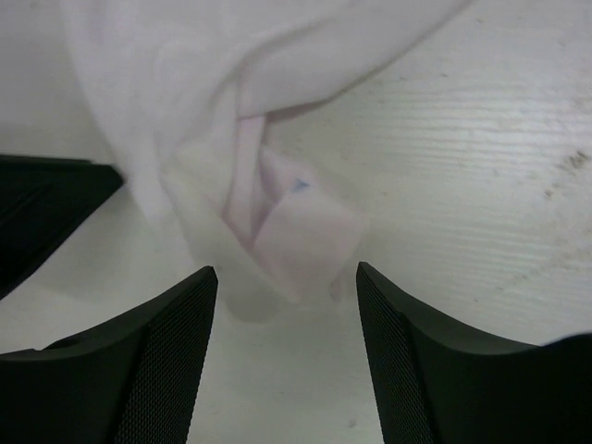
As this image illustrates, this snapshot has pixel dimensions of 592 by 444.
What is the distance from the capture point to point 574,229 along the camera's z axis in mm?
163

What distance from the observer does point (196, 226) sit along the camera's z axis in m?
0.21

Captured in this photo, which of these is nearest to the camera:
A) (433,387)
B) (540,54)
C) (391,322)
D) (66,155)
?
(433,387)

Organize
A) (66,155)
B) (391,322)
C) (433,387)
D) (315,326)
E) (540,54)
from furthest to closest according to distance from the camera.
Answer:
(66,155)
(315,326)
(540,54)
(391,322)
(433,387)

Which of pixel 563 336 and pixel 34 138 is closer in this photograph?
pixel 563 336

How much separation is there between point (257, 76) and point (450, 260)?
0.14 m

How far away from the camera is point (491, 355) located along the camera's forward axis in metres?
0.04

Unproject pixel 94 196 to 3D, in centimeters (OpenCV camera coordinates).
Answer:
(-10.9, -1.6, 19.5)

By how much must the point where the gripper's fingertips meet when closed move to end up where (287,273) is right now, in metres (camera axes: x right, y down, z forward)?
(-0.001, 0.008, 0.054)

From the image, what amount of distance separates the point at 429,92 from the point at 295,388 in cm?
17.5

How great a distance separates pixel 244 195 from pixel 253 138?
1.27 inches

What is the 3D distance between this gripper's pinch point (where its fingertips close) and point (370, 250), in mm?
60

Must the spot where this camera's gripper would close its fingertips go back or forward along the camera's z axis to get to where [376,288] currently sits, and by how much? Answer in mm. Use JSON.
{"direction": "back", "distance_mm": 35}

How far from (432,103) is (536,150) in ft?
0.17

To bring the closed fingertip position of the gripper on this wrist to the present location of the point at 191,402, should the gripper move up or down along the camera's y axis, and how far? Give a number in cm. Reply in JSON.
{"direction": "down", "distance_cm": 3.7}

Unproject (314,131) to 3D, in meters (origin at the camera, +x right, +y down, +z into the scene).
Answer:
(0.009, -0.050, 0.193)

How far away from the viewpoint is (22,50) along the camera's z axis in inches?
9.68

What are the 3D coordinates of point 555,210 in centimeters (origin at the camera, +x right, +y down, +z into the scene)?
(11.8, -0.7, 16.5)

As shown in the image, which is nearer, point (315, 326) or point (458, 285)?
point (458, 285)

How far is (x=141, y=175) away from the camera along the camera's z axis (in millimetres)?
226

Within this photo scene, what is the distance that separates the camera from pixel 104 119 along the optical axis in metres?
0.23

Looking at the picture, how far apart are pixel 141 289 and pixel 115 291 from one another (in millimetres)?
21

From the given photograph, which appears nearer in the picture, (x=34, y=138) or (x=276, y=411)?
(x=276, y=411)

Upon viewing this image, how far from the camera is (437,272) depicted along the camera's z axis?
18.2cm

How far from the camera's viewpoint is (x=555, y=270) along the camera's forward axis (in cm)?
16.7

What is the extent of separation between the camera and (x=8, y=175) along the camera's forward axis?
0.16m

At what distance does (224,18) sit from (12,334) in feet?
0.89
